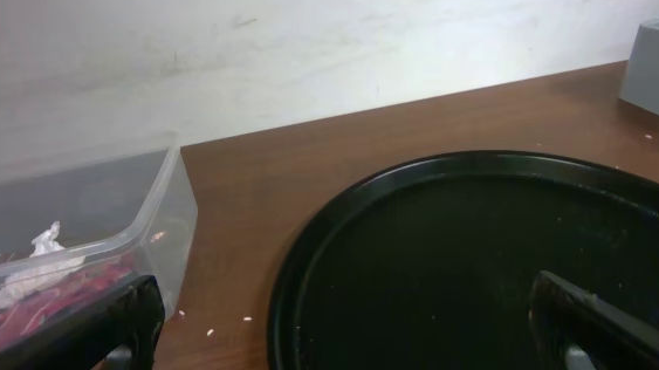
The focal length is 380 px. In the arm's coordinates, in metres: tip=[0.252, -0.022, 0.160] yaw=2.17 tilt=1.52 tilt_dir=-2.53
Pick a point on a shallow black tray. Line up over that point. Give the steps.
Shallow black tray: at (419, 257)
Where the gripper would land: below the picture
Error right in the picture: about 0.039 m
Error up in the picture: about 0.181 m
Picture right, in the arm's axes = (cos(yaw), sin(yaw)) = (cos(2.17), sin(2.17)) = (-0.564, 0.826)
Picture up, in the arm's axes = (-sin(yaw), cos(yaw)) = (-0.826, -0.564)
Move = error right * picture right + error up * picture up = 0.039 * (-0.564, 0.826) + 0.181 * (-0.826, -0.564) = (-0.172, -0.070) m
New position = tip + move = (0.252, -0.022) + (-0.172, -0.070) = (0.080, -0.092) m
Distance to move = sqrt((-0.172)^2 + (-0.070)^2) = 0.186 m
Lined up already (within 0.02 m)? 0.186 >= 0.02, so no
